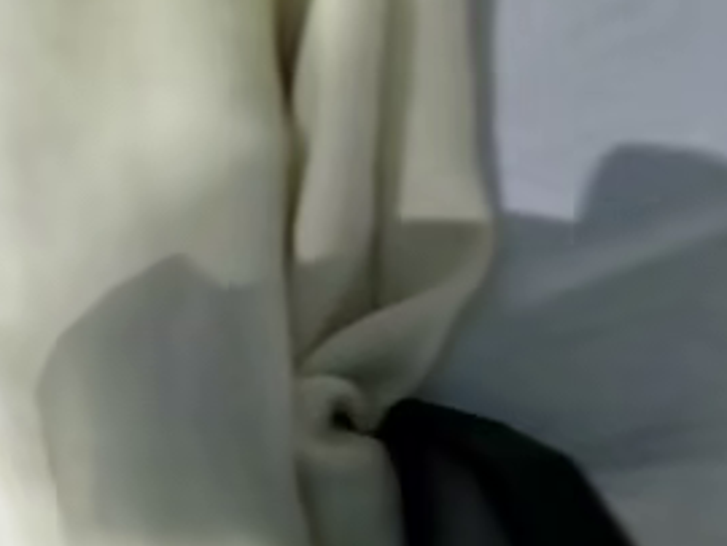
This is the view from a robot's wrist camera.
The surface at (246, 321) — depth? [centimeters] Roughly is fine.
9 centimeters, roughly.
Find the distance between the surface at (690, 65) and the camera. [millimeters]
Maybe 87 millimeters.
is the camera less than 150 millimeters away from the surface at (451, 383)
yes
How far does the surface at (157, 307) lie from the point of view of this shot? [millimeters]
The depth is 92 millimeters.
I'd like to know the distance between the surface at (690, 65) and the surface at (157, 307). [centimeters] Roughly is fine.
I get 6 centimeters.
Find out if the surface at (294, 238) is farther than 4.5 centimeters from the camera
yes
